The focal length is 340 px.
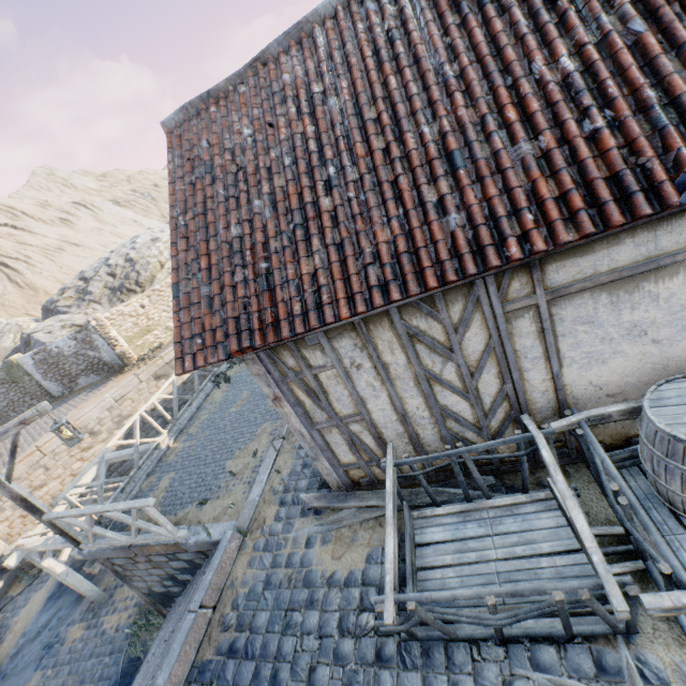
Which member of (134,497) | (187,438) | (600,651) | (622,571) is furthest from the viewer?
(187,438)

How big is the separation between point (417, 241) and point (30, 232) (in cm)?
7658

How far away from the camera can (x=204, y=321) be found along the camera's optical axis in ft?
14.8

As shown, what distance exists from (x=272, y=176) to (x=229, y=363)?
9.06 metres

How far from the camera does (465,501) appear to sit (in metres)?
4.50

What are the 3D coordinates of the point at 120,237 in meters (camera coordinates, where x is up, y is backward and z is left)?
(21.53, -69.94, 45.35)

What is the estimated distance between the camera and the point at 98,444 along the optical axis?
15695 mm

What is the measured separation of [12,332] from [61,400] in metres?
9.10

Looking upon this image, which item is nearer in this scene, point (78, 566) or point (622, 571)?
point (622, 571)

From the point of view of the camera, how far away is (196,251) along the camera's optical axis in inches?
190

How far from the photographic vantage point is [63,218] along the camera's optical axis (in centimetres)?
6900

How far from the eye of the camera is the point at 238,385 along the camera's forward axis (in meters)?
10.8

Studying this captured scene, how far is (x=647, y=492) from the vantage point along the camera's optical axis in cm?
365

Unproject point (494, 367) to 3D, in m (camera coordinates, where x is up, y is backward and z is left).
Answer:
(-0.27, -3.82, -1.69)

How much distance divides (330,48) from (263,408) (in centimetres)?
736

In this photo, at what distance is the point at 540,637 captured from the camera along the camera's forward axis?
3.18 meters

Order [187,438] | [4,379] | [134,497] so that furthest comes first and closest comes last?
[4,379]
[187,438]
[134,497]

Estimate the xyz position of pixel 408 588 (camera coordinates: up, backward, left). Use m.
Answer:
(-2.59, -3.61, -0.69)

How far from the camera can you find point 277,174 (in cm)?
443

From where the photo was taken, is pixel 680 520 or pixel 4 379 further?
pixel 4 379

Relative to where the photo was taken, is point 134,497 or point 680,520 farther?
point 134,497

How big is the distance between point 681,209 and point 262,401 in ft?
28.2

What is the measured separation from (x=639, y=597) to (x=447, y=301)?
275 cm
